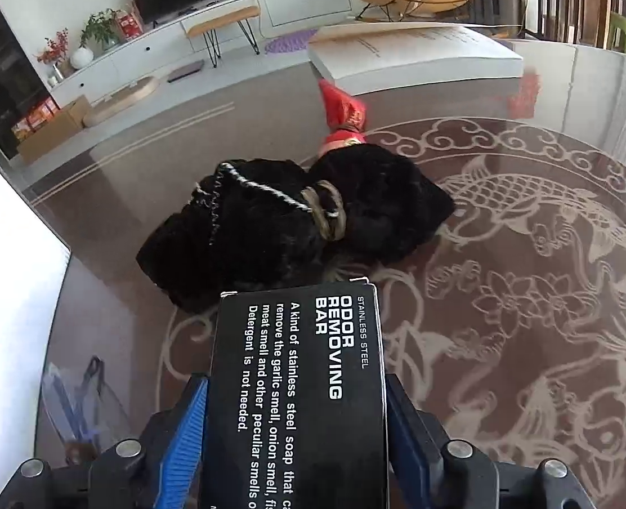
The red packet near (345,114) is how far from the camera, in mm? 250 mm
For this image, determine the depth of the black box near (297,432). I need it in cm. 9.3 cm
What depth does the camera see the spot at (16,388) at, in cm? 14.0 cm
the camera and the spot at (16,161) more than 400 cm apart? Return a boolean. false
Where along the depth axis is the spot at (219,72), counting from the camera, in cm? 190.4 cm
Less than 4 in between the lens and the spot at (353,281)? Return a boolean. false
